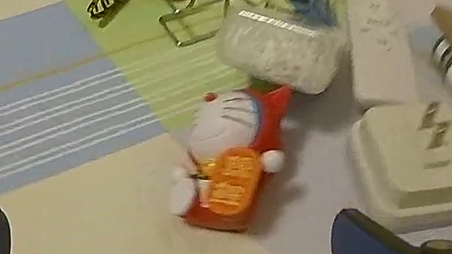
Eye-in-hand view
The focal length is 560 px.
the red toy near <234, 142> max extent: 6.5 centimeters.
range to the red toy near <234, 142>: 23.4 centimeters.
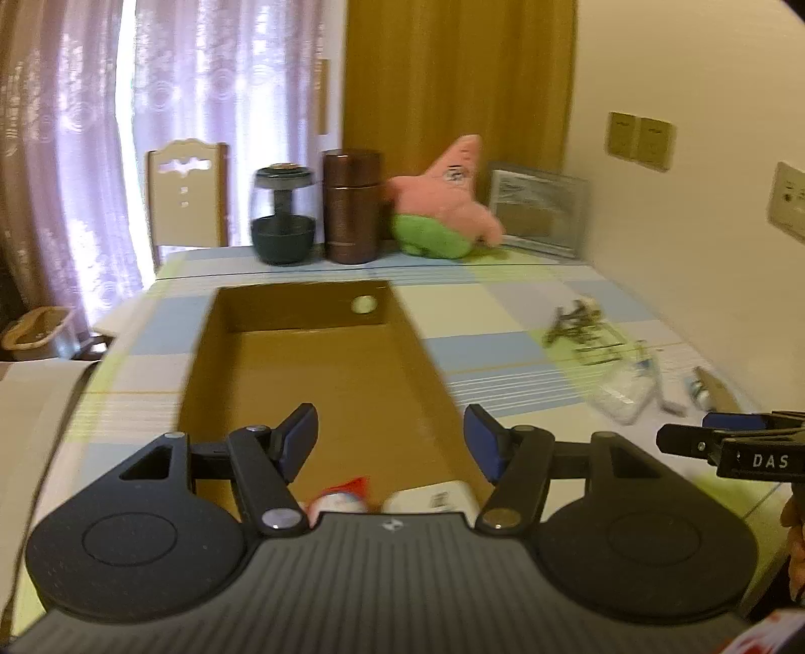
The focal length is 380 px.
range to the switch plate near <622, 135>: 55.7 centimeters.
